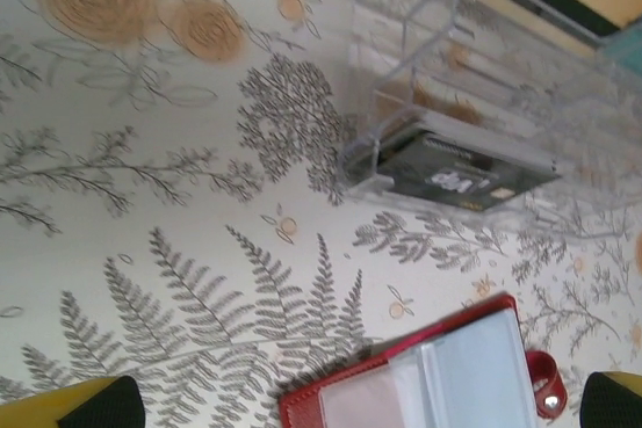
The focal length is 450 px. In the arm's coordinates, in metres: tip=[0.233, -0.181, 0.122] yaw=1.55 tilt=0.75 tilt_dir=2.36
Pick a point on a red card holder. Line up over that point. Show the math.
Red card holder: pixel (419, 415)
Where the gripper would land: (215, 331)
Gap right in the picture ≈ 0.099 m
Gap up in the picture ≈ -0.051 m
Picture right, in the arm's axes = (cos(yaw), sin(yaw)) = (cos(1.55), sin(1.55)) = (0.021, 1.000)
Picture up, in the arm's axes = (-sin(yaw), cos(yaw)) = (-1.000, 0.021)
Move = gap right × picture right + gap up × picture up = 0.099 × (0.021, 1.000) + (-0.051) × (-1.000, 0.021) = (0.053, 0.098) m
New position = tip + move = (0.233, -0.181) + (0.053, 0.098) = (0.286, -0.083) m
Distance to move = √(0.053² + 0.098²) = 0.111 m
Lined up to begin with (within 0.02 m)? 0.111 ≥ 0.02, so no
